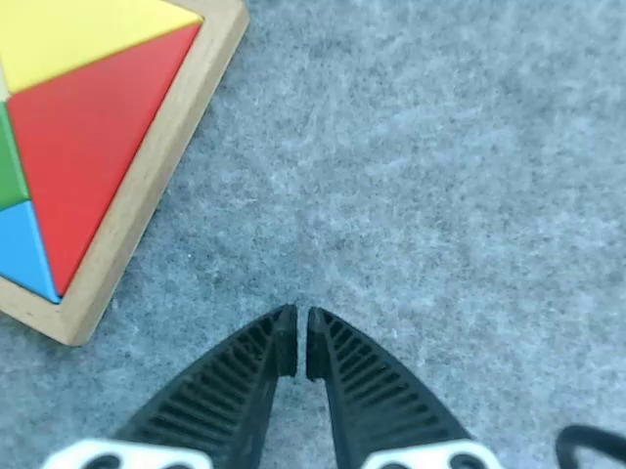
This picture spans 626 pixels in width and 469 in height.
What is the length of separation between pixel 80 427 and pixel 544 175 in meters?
0.164

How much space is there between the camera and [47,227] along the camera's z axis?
13.6cm

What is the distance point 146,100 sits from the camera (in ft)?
0.460

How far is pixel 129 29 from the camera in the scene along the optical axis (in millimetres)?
143

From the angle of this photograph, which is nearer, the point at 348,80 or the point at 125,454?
the point at 125,454

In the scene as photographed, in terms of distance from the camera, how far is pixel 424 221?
0.139 meters

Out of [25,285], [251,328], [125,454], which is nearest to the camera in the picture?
[125,454]

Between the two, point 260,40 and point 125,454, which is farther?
point 260,40

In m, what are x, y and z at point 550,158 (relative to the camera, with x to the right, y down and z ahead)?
(0.071, -0.024, 0.139)

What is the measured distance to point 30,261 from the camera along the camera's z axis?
135 millimetres

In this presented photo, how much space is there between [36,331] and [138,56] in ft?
0.309

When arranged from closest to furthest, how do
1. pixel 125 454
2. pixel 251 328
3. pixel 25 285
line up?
pixel 125 454
pixel 251 328
pixel 25 285

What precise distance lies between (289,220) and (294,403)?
2.22 inches

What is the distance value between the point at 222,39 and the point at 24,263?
9.3 cm

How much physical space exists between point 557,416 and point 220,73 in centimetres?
14.8

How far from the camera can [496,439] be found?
5.09 inches

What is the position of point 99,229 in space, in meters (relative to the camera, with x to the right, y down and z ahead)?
(-0.069, -0.002, 0.136)

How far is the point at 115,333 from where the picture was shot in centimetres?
14.0

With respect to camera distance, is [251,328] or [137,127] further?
[137,127]

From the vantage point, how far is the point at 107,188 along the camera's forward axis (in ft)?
0.450

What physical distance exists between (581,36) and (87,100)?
161 millimetres

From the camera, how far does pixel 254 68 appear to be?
0.150m

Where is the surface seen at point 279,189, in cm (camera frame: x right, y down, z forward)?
(-1.5, -1.5, 14.3)
